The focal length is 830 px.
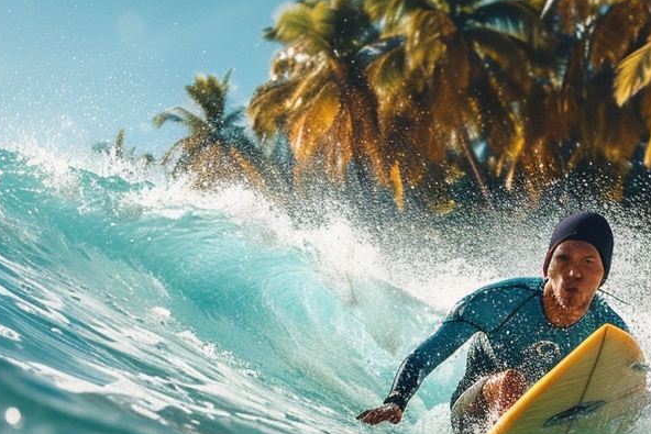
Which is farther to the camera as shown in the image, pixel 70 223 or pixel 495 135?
pixel 495 135

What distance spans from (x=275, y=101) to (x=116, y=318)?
17.7m

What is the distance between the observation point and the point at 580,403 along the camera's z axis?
10.00ft

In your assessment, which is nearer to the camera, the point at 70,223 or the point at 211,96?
the point at 70,223

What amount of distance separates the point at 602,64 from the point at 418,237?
7.30 metres

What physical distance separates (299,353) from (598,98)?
12142 millimetres

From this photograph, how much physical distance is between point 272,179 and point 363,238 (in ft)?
39.6

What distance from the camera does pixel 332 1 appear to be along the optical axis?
818 inches

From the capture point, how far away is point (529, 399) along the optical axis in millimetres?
2938

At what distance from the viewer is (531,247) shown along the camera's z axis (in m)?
17.3

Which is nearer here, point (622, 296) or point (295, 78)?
point (622, 296)

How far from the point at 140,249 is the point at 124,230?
0.46 metres

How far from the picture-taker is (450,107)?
17.3m

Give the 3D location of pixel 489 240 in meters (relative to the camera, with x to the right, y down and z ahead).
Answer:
(3.99, 0.58, 20.01)

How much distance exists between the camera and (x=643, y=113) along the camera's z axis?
1467 cm

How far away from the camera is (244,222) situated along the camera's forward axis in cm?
879

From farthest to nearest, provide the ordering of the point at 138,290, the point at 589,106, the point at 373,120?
the point at 373,120 → the point at 589,106 → the point at 138,290

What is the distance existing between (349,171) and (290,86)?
3006mm

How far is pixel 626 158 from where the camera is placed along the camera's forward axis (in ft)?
53.2

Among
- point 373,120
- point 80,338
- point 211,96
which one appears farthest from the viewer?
point 211,96

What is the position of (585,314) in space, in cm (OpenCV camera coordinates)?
(122, 46, 385)

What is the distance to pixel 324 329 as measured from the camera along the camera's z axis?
283 inches

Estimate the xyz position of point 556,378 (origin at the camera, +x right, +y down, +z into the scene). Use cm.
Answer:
(85, 59, 297)
